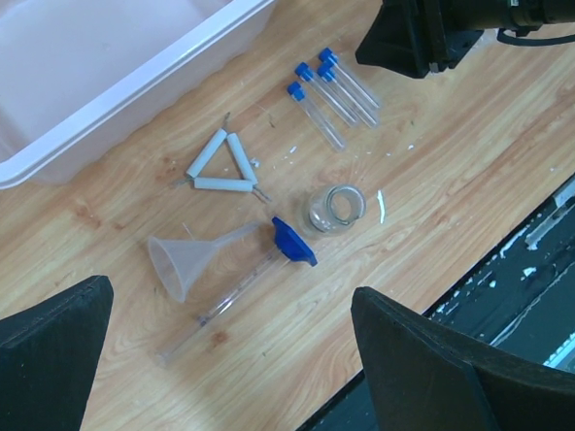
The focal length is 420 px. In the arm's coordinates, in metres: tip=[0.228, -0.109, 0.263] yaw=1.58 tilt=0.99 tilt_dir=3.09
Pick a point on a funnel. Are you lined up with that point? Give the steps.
Funnel: pixel (180, 257)
Spot straight below the gripper: (207, 286)
Offset right in the picture ≈ -0.026 m
Offset up in the picture ≈ 0.023 m
Picture right, in the arm's axes = (cos(yaw), sin(yaw)) = (cos(1.58), sin(1.58)) = (-0.009, 1.000)
Picture up, in the arm's axes = (-sin(yaw), cos(yaw)) = (-1.000, -0.009)
Move = offset right × picture right + offset up × picture up = -0.026 × (-0.009, 1.000) + 0.023 × (-1.000, -0.009) = (-0.023, -0.026) m
Goal = tip + move = (0.228, -0.109) + (-0.023, -0.026) = (0.205, -0.135) m
Distance to move = √((-0.023)² + (-0.026)²) = 0.035 m
Lined up (within 0.02 m)? 0.035 ≥ 0.02, so no
